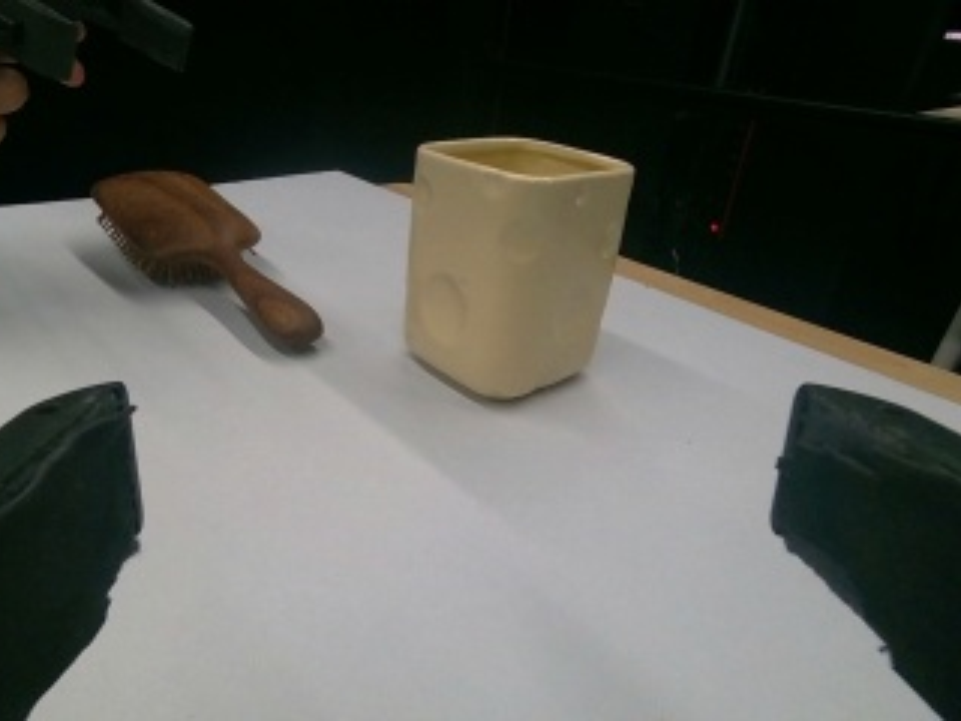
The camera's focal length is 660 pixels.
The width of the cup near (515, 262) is 3.9 in.
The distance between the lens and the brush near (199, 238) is 15.9 in.
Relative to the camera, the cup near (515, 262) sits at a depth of 10.9 in.
